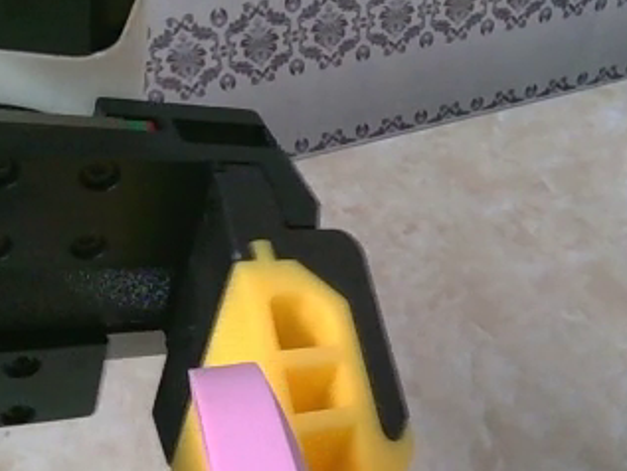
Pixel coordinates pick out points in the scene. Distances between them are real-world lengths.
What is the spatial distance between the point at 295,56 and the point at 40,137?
55.9 centimetres

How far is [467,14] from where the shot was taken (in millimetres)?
705

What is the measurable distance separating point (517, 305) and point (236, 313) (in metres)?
0.426

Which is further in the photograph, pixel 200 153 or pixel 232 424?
pixel 200 153

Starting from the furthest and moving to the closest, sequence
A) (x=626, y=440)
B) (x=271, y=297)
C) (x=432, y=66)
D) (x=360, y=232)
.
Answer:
(x=432, y=66) → (x=360, y=232) → (x=626, y=440) → (x=271, y=297)

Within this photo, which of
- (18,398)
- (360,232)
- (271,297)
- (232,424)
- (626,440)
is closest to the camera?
(232,424)

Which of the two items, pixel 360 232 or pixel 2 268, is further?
pixel 360 232

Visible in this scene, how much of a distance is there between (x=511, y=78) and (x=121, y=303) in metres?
0.676

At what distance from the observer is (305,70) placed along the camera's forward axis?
68.3 cm

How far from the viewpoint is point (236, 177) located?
142 mm

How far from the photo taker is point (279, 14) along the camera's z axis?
2.111ft

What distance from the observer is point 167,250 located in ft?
0.488

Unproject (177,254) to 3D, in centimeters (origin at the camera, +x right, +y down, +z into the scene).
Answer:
(-2.6, 0.4, 15.0)

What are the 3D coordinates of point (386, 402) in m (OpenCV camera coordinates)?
(0.012, 0.028, 0.126)

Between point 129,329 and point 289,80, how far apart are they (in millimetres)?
548

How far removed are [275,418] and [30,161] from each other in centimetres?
7.1

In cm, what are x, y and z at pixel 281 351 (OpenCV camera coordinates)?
(-0.5, 1.8, 12.3)

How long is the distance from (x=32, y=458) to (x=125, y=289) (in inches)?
13.70

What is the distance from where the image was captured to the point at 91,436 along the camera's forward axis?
1.512 ft

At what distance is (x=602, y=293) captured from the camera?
529 millimetres

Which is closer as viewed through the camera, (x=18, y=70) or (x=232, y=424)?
(x=232, y=424)

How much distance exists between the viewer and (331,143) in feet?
2.435

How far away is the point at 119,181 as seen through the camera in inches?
5.34
